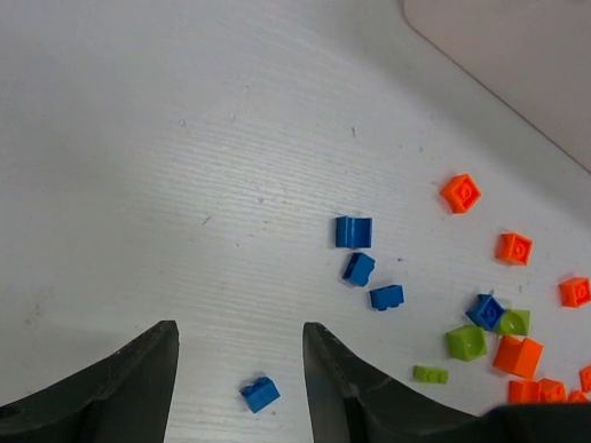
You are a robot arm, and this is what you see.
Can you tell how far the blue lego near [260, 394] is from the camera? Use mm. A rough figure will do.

216 millimeters

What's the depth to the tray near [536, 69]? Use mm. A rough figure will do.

227 millimeters

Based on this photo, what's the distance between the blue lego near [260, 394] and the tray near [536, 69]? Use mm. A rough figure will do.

216 millimeters

